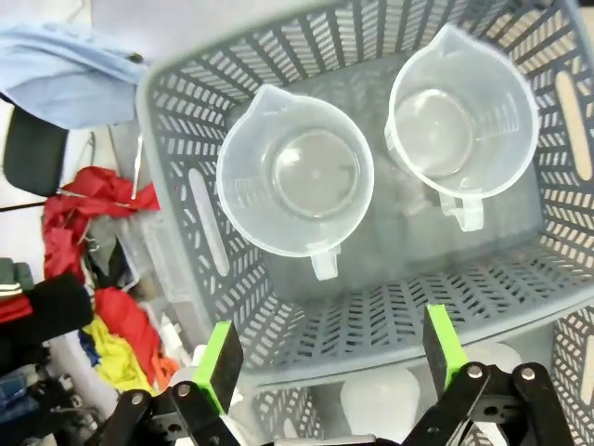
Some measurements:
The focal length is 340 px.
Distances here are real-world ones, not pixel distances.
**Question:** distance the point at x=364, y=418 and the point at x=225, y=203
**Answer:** 23.9 centimeters

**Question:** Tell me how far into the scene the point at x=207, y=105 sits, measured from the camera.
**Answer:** 26.7 centimeters

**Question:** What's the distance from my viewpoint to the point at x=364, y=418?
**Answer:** 28.5 centimeters

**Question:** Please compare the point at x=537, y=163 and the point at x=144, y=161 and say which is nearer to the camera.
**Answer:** the point at x=537, y=163

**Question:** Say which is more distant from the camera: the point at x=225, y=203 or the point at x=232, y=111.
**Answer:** the point at x=232, y=111

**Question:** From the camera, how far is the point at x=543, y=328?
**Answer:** 28.7 centimeters

